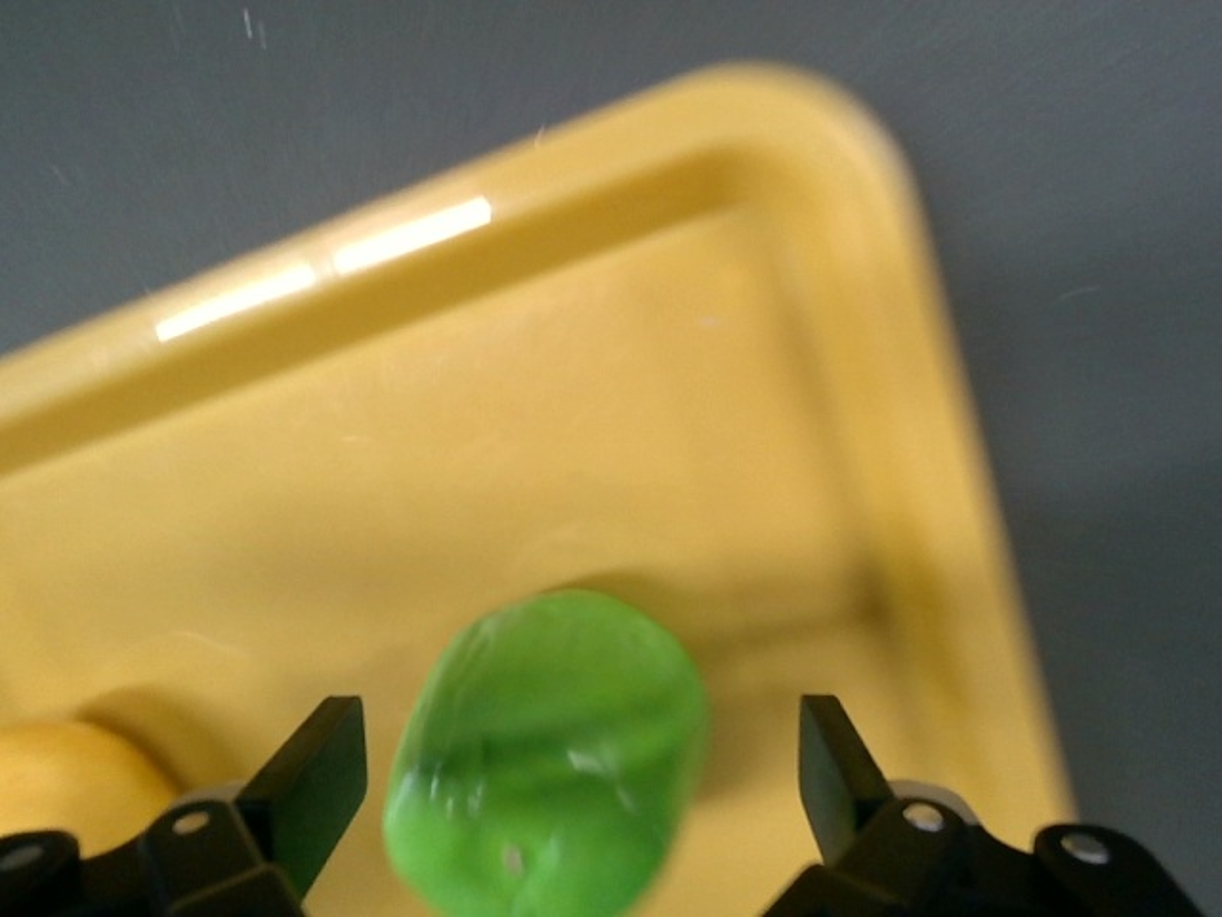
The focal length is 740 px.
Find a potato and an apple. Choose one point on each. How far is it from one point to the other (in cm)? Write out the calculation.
Potato: at (54, 784), depth ≈ 19.2 cm
Apple: at (545, 755), depth ≈ 14.7 cm
Offset across the image ≈ 13.5 cm
Depth offset = 19.2 - 14.7 = 4.5 cm
Straight-line distance = √(offset across the image² + depth offset²) = √(13.5² + 4.5²) = 14.2 cm
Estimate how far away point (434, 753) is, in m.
0.15
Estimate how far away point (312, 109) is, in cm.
18.7
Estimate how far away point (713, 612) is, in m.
0.20
